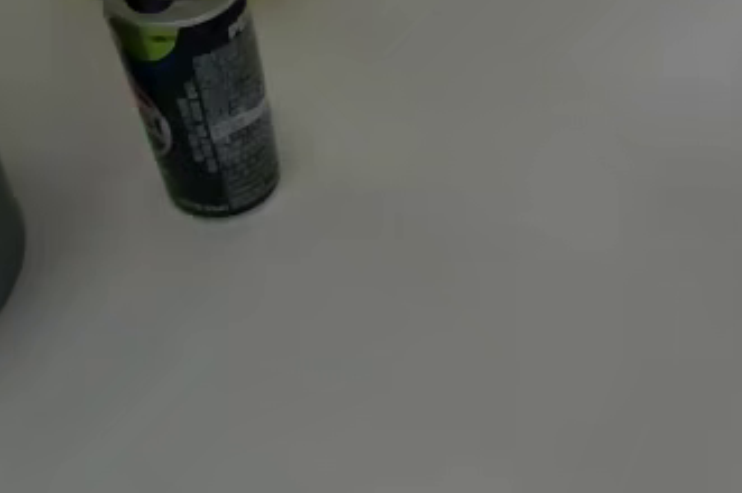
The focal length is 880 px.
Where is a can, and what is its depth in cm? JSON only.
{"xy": [187, 36], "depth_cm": 31.2}
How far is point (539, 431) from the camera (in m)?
0.345
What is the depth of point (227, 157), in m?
0.364
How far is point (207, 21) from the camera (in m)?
0.311
